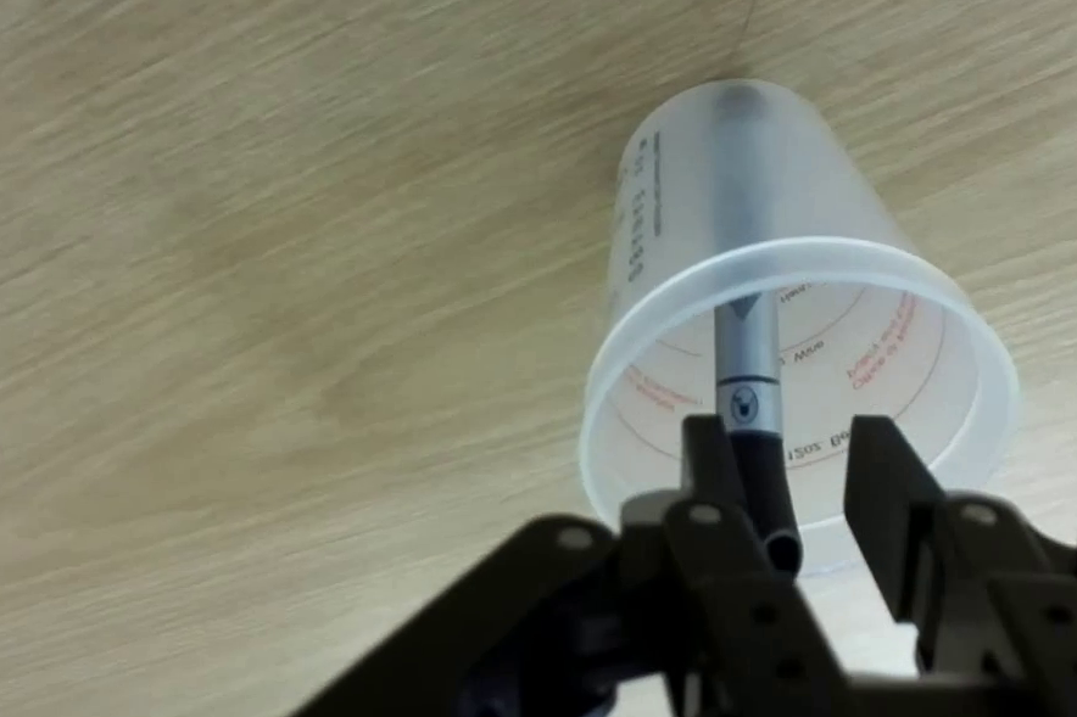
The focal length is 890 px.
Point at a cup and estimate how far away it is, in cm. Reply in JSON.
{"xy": [677, 199], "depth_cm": 19.6}
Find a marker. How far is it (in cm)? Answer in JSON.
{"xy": [746, 363], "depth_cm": 19.9}
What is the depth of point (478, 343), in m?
0.30
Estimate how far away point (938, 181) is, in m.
0.27
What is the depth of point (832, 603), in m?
0.42
